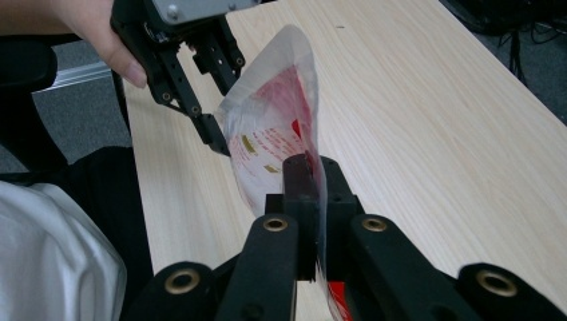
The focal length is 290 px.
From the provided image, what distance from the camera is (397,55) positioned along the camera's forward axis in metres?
0.486

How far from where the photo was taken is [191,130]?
16.13 inches

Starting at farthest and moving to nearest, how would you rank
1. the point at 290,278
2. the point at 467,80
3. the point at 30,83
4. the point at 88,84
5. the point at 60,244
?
the point at 88,84 > the point at 467,80 > the point at 30,83 > the point at 60,244 > the point at 290,278

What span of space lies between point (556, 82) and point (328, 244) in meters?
1.675

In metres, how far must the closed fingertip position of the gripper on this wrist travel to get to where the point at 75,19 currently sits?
0.217

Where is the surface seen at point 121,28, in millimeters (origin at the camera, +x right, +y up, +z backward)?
(-107, 87, -191)

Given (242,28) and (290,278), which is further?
(242,28)

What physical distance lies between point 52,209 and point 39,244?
0.059 meters

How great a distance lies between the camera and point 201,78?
454 mm

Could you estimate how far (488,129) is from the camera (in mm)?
420

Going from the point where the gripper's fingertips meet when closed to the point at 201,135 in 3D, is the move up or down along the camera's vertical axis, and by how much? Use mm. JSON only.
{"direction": "up", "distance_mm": 26}

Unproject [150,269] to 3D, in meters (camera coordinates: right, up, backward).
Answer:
(-0.184, -0.151, -0.401)

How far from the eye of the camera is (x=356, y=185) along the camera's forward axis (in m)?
0.375

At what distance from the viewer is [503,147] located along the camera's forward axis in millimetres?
406

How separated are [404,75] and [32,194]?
548 millimetres

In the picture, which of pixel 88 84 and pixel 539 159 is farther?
pixel 88 84

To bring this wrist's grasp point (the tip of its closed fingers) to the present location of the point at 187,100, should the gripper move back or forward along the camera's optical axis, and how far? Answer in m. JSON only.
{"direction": "forward", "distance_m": 0.101}

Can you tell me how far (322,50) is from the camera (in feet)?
1.604

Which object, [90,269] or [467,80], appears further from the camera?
[467,80]

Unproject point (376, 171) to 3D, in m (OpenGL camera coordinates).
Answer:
(0.124, -0.015, -0.385)

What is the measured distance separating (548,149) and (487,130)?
0.084m

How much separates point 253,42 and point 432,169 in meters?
0.346

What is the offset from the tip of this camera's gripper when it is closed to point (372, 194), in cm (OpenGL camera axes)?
(10.5, -3.7, -25.8)

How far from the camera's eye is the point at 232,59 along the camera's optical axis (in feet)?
0.790

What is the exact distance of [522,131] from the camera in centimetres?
41.9

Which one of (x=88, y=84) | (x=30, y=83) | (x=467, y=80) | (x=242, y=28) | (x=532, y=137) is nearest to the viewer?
(x=30, y=83)

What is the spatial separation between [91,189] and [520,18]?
1.725 meters
